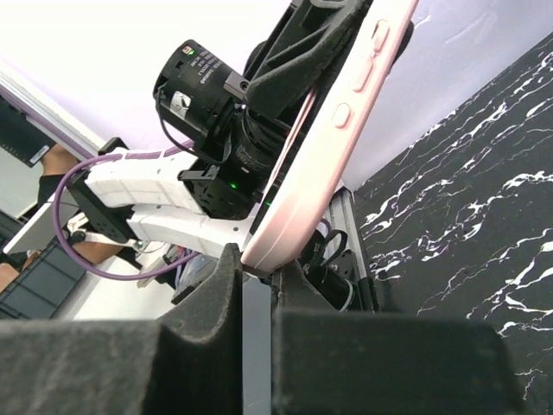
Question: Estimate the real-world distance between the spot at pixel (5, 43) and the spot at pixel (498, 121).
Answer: Straight line: 0.796 meters.

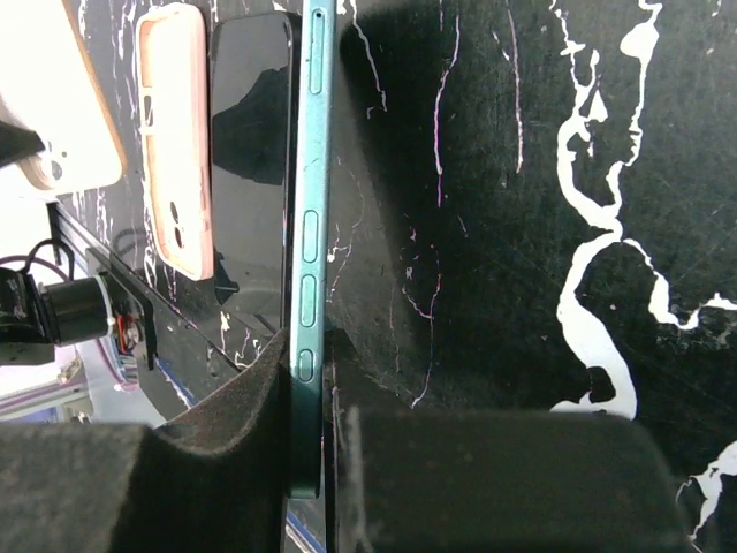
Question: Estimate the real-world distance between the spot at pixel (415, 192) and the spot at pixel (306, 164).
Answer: Straight line: 0.063 meters.

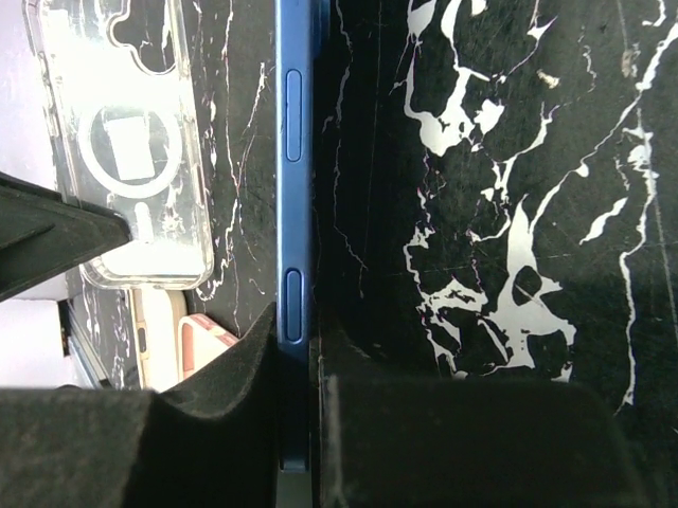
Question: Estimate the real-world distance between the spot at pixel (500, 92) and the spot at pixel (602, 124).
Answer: Straight line: 0.024 meters.

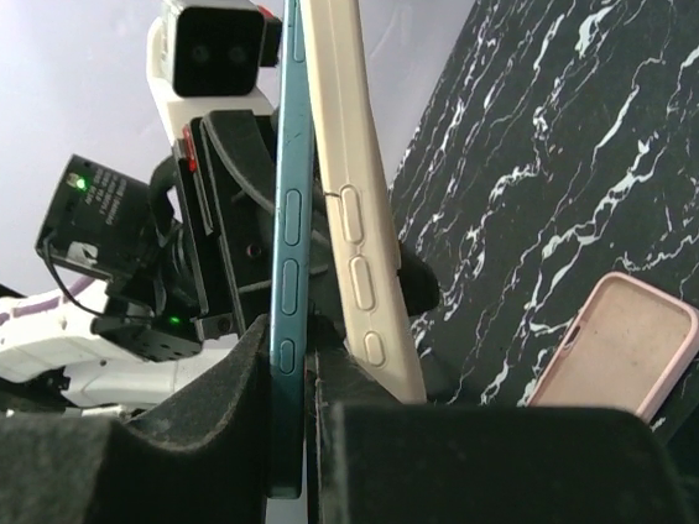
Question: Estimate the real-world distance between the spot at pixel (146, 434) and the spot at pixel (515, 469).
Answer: Straight line: 0.047 meters.

